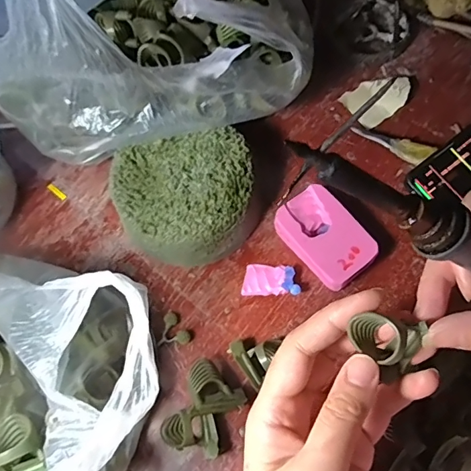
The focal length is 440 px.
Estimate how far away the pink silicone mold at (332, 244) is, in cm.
32.5
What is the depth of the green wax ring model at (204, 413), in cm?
29.1
